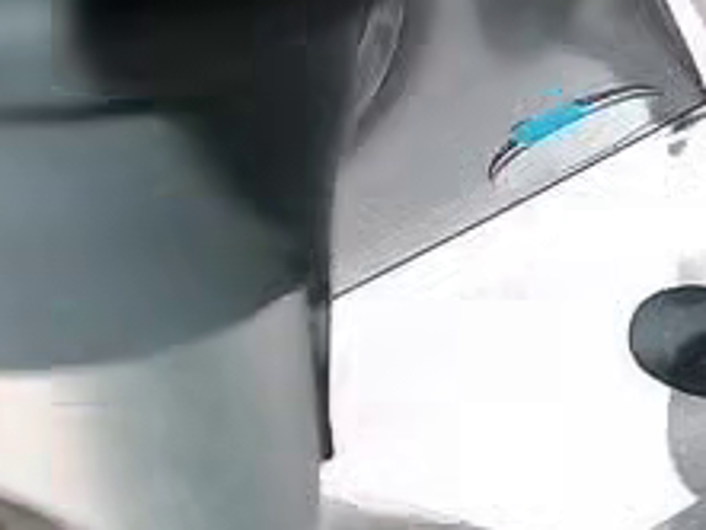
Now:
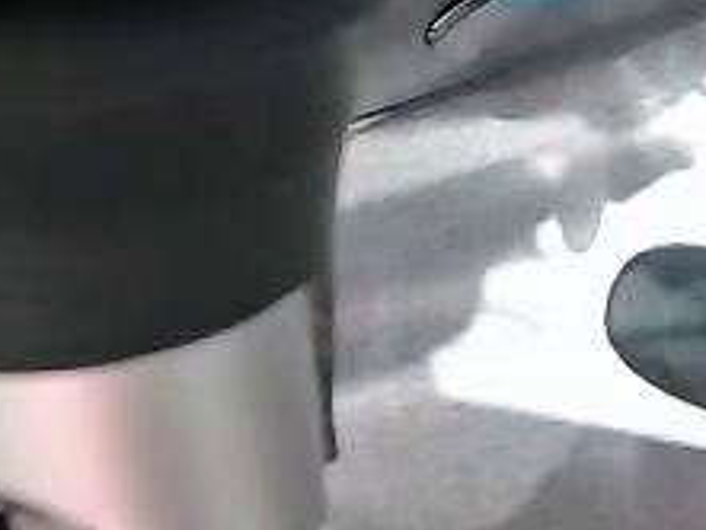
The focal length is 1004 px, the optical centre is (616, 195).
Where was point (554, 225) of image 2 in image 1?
[585, 282]
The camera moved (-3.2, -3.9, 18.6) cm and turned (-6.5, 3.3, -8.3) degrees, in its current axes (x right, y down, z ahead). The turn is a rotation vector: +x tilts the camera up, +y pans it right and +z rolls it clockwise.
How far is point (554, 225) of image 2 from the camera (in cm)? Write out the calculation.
Match in image 1: (585, 282)
Lens distortion: small
Corrected for the turn = (585, 282) rotated by (6.5, -3.3, 8.3) degrees = (523, 159)
Parallax in y = 159 − 225 = -66 px
Pixels from centre = 159 − 195 = -36 px
Depth = (focal length × move down − pixels from centre × move ahead) ÷ parallax = (1004 × (-3.9) − (-36) × 18.6) ÷ (-66) = (-3915.6 − (-669.6)) ÷ (-66) = -3246 ÷ (-66) = 49.2 cm
